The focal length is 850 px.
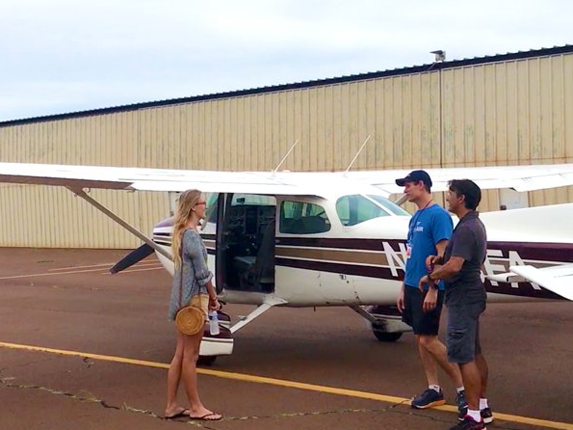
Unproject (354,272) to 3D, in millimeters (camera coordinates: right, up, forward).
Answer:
(664, -554, 8303)

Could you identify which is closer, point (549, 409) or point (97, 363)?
point (549, 409)

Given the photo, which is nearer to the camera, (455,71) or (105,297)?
(105,297)

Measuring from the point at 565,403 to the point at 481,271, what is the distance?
1494mm

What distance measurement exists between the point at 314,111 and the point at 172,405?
17304 mm

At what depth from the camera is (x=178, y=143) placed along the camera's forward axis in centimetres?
2726

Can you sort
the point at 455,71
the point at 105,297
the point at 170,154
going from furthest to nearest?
1. the point at 170,154
2. the point at 455,71
3. the point at 105,297

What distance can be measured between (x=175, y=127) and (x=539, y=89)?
40.9ft

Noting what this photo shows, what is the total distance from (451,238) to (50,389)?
3.97m

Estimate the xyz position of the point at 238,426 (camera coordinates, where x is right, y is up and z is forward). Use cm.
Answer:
(-36, -157, 639)

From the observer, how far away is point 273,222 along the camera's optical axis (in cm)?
899

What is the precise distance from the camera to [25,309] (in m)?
13.6

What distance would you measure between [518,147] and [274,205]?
1168cm

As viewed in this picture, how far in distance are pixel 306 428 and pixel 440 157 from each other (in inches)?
596

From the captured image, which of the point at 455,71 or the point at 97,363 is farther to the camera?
the point at 455,71

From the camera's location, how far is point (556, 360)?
854 cm

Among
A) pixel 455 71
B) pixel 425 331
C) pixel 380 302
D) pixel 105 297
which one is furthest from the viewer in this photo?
pixel 455 71

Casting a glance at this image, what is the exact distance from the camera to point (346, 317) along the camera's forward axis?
1195 cm

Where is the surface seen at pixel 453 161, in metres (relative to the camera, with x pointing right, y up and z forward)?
(4.01, 1.29, 20.46)

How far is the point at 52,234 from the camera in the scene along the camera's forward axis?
99.9 ft

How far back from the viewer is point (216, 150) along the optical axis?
25941mm

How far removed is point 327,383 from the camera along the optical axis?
7.79 meters

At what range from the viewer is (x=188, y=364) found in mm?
6459
